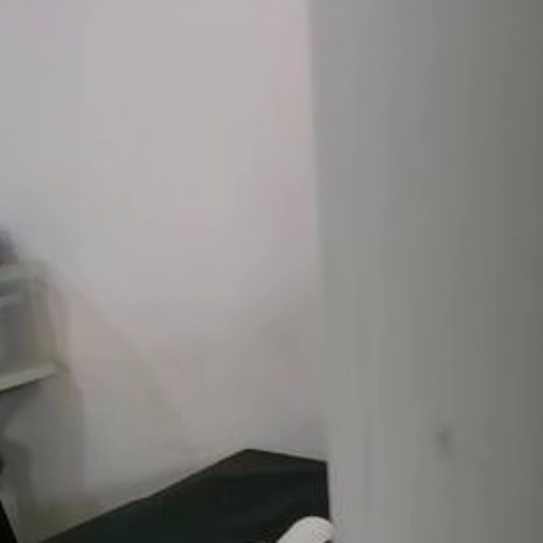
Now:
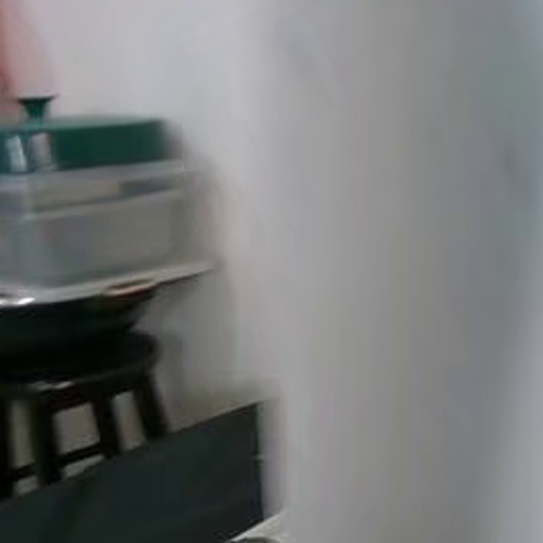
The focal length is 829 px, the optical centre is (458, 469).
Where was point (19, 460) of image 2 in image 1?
out of view
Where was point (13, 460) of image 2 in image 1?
out of view
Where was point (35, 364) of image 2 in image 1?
out of view
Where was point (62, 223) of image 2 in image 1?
out of view
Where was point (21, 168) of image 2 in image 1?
out of view
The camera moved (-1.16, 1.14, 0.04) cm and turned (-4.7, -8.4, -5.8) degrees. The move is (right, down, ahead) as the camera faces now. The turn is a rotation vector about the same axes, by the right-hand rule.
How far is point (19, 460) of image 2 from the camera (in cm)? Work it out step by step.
In image 1: out of view, so can't triangulate
Estimated depth ≈ 99.6 cm
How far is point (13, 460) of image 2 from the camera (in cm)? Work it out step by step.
In image 1: out of view, so can't triangulate
Estimated depth ≈ 99.3 cm
